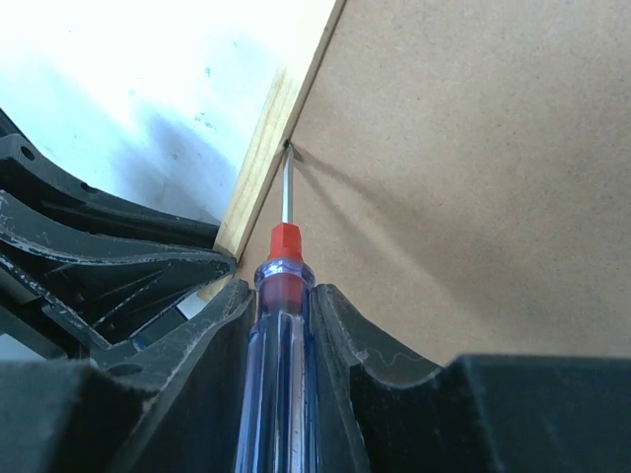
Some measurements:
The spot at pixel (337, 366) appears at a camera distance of 7.6 cm.
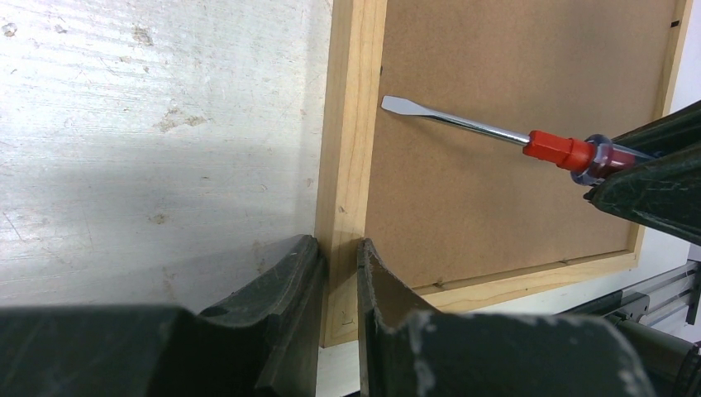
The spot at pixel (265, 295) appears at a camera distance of 8.4 cm.
